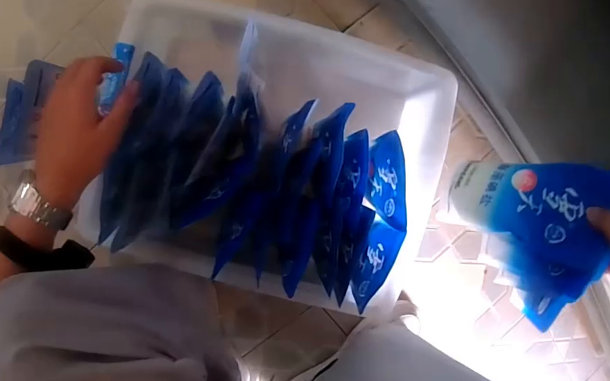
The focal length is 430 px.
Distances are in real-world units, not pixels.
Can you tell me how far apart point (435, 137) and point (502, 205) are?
0.155 meters

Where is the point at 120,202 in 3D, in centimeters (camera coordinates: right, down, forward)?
(-21.5, 1.5, 46.5)

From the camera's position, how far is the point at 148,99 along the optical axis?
454mm

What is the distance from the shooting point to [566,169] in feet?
1.256

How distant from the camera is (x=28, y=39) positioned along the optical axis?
0.573m

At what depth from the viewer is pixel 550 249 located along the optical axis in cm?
35.1

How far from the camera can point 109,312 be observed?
0.984 feet

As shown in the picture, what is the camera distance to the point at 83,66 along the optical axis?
344 millimetres

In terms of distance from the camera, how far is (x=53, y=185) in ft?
1.064

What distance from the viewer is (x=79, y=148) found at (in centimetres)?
33.1

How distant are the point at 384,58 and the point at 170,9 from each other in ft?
0.937

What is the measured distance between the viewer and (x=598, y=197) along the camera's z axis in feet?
1.134

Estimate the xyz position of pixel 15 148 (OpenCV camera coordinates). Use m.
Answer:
(-0.345, -0.050, 0.425)

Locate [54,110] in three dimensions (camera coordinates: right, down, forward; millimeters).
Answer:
(-225, -72, 334)
